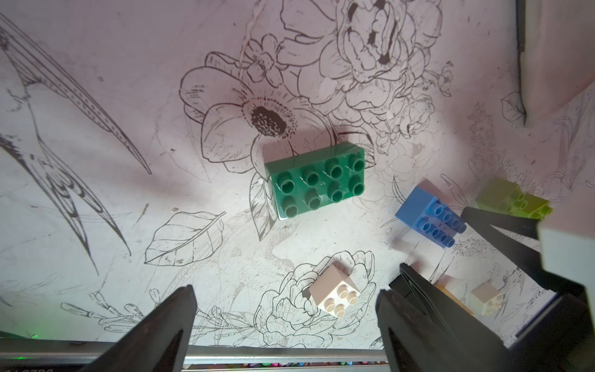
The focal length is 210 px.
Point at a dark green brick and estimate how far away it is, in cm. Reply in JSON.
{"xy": [312, 180], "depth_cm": 12.8}
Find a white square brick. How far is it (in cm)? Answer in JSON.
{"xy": [333, 290], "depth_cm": 17.7}
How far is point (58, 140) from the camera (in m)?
0.101
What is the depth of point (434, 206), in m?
0.175
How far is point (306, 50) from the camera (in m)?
0.120
